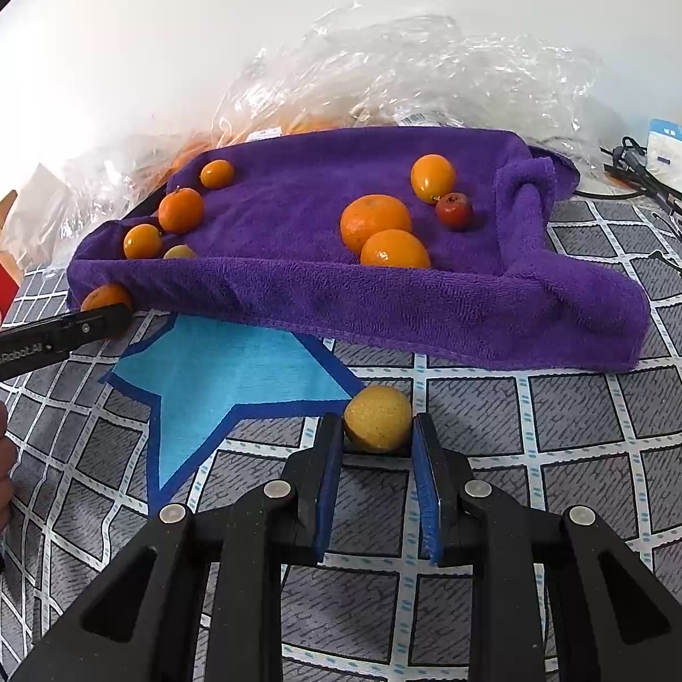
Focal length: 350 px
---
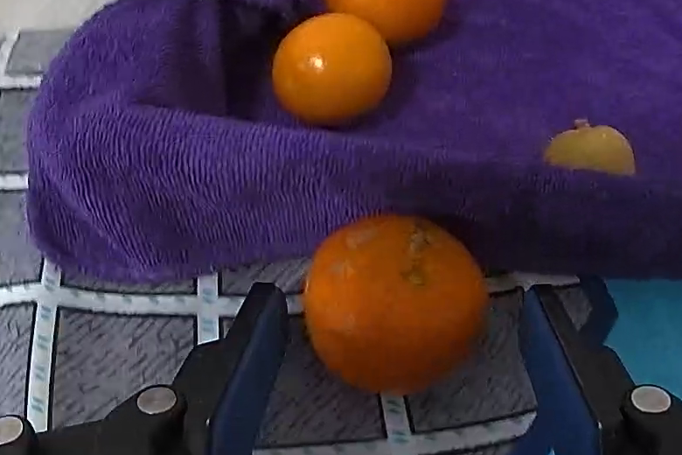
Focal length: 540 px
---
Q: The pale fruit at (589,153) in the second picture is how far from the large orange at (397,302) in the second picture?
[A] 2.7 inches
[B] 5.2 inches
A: A
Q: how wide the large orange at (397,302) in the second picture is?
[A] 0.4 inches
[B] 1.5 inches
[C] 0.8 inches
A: B
